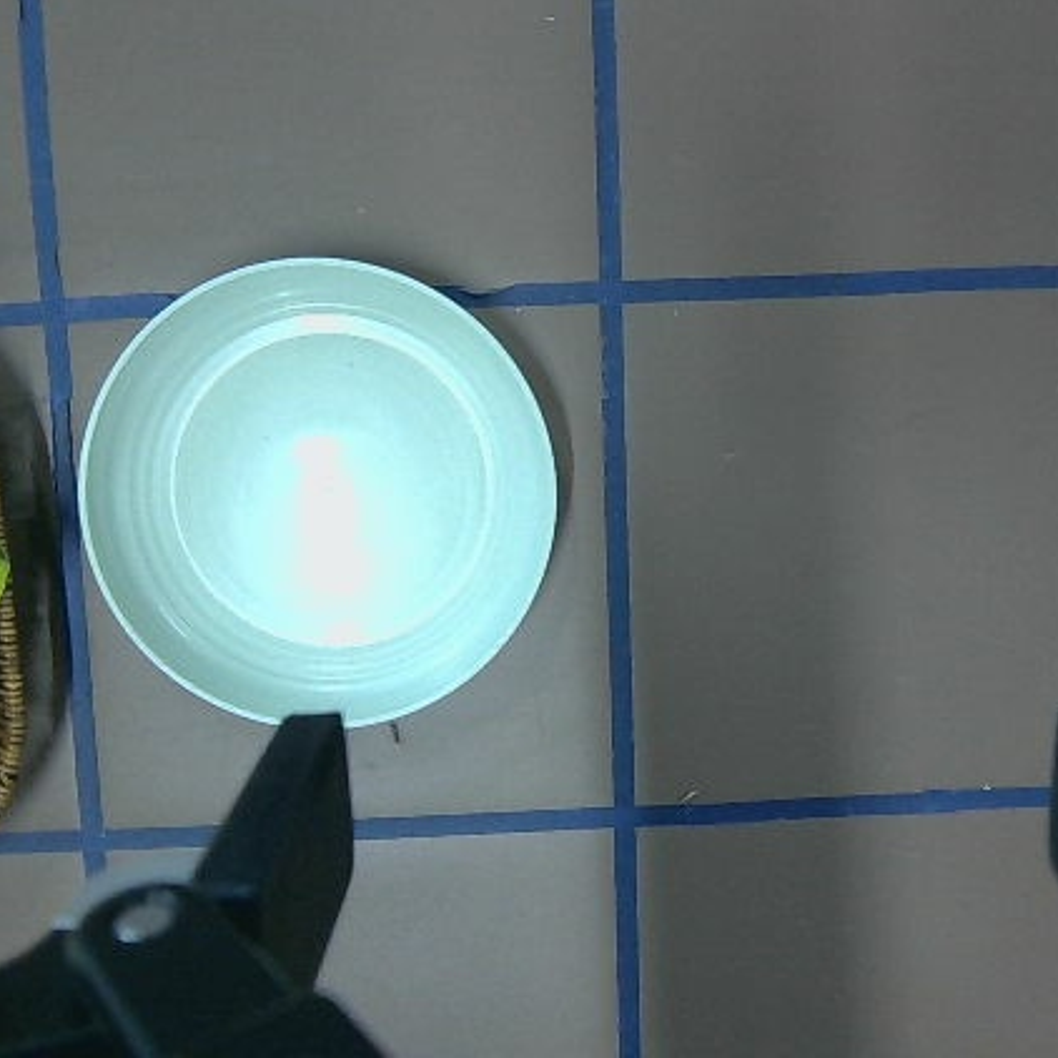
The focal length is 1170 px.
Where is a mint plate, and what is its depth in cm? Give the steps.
Pixel: (314, 492)
Edge pixels: (81, 492), (555, 492)
Span in pixels = 555 - 81 = 474 px
Real span ~ 19.6 cm
Depth = focal length * real span / span in pixels = 1170 * 19.6 / 474 = 48.4 cm
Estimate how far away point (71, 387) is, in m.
0.50
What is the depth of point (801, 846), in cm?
53.8
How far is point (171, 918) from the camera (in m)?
0.10
